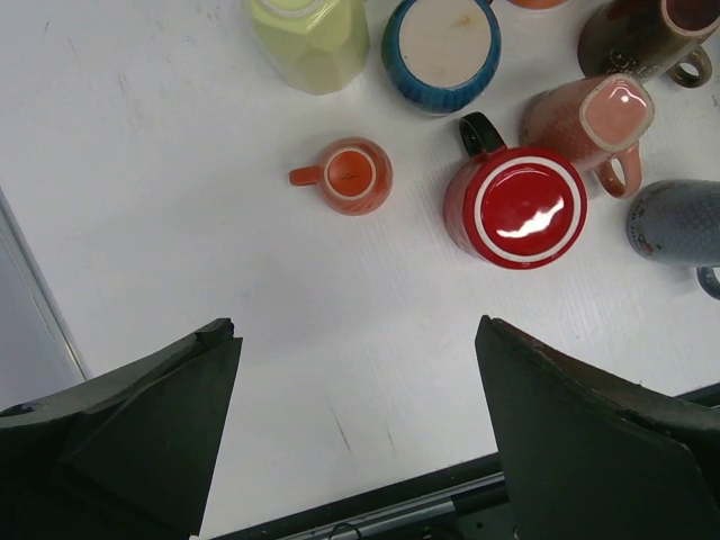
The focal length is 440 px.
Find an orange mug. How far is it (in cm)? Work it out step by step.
Position in the image: (351, 173)
Endpoints: (320, 156), (387, 195)
Apparent span = sqrt((387 - 320)**2 + (195 - 156)**2) = 78 px
Real span ~ 6.0 cm
Depth = focal length * real span / apparent span = 440 * 6.0 / 78 = 33.8 cm
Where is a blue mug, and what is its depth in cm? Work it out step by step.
Position in the image: (441, 44)
Endpoints: (383, 57), (500, 57)
Apparent span = 500 - 383 = 117 px
Real span ~ 8.0 cm
Depth = focal length * real span / apparent span = 440 * 8.0 / 117 = 30.1 cm
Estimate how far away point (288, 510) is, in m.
0.432
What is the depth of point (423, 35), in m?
0.294
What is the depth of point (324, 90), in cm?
35.5
